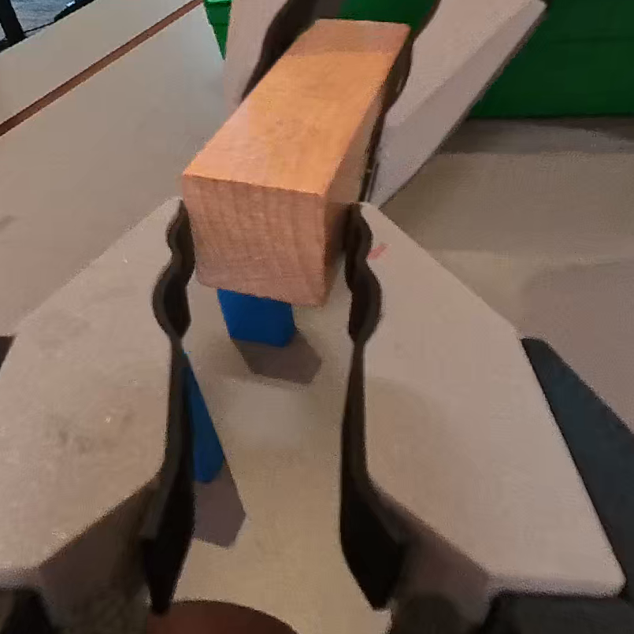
<question>How far does the spot at (599, 64) lie from the point of view of this shot?
1: 36.6 cm
2: 18.3 cm</question>
<answer>1</answer>
<question>Which is closer to where the photo was taken from, the spot at (566, 103) or the spot at (623, 595)?
1: the spot at (566, 103)
2: the spot at (623, 595)</question>
<answer>2</answer>
<question>Let me know the depth of the spot at (280, 115).
1: 3.4 cm
2: 1.7 cm
3: 13.6 cm
4: 6.8 cm</question>
<answer>3</answer>
